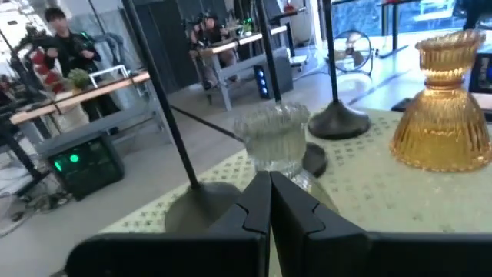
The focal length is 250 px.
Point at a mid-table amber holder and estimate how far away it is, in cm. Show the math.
Location: (440, 143)
Opposite edges: (434, 37), (442, 171)
Size in pixels = √((442 - 434)² + (171 - 37)²) = 134 px
Real size ≈ 10.2 cm
Depth = focal length × real size / size in pixels = 250 × 10.2 / 134 = 19.0 cm
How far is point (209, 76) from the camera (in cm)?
395.3
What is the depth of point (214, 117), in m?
3.53
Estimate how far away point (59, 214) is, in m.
2.17
